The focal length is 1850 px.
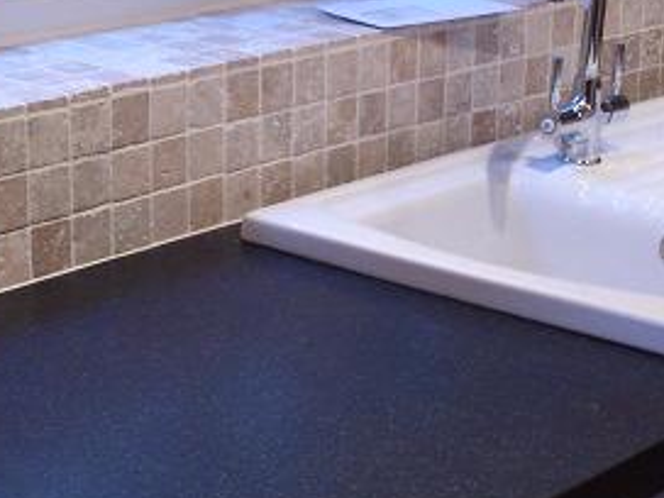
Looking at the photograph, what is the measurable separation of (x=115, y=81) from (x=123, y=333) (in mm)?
266

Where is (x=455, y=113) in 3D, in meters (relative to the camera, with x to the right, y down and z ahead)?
(0.14, -0.15, 2.05)

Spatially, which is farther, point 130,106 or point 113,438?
point 130,106

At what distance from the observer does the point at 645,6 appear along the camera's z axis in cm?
230

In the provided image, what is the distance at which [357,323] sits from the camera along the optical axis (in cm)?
158

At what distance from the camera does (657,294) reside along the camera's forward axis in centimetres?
196

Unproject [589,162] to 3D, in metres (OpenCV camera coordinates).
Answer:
(0.28, -0.10, 2.05)

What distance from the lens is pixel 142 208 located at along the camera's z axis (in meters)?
1.72

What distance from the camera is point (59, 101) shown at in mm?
1612

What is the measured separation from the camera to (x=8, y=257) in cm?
161

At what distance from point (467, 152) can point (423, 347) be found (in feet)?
1.77

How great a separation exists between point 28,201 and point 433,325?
0.37m

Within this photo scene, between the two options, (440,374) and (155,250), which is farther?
(155,250)

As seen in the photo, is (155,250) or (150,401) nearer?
(150,401)

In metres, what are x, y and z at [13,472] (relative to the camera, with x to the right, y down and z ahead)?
(-0.22, 0.15, 1.26)

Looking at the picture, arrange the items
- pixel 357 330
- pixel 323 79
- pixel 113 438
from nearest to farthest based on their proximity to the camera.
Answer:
pixel 113 438, pixel 357 330, pixel 323 79

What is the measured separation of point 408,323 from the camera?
62.4 inches

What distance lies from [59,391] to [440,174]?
0.66 meters

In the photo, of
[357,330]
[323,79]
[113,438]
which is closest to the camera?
[113,438]

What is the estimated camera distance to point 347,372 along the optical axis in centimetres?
146

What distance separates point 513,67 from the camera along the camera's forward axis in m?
2.11

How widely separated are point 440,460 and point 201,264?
18.7 inches

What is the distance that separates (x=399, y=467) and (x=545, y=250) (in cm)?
75
